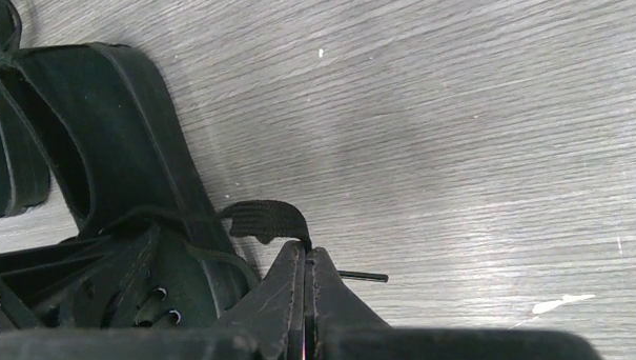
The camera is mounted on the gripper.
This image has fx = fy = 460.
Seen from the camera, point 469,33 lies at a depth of 200 millimetres.
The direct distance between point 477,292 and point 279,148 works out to 129 millimetres.
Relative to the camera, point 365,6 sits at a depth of 216 millimetres.
